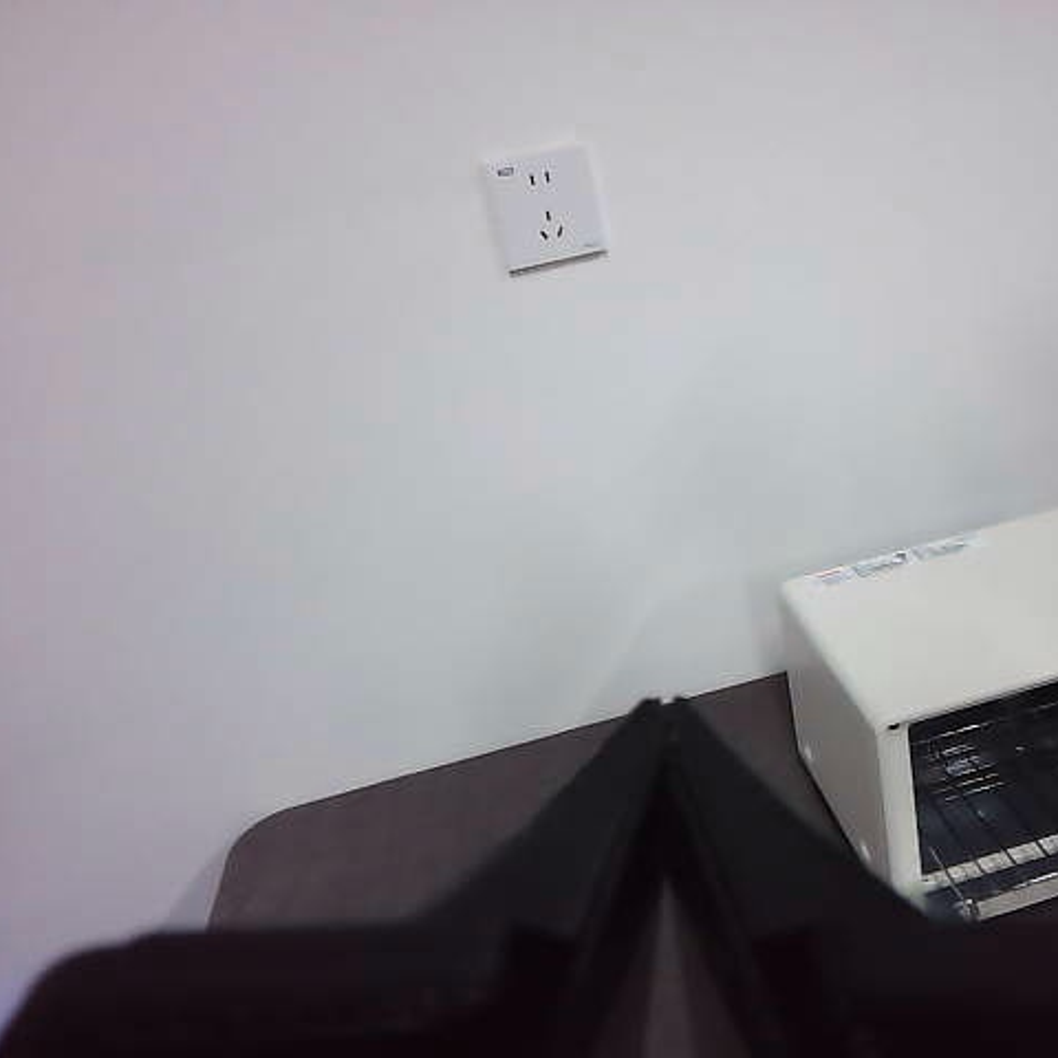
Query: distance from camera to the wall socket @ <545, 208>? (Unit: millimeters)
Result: Roughly 831 mm.
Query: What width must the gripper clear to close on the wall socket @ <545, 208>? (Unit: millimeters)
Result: 86 mm or so.
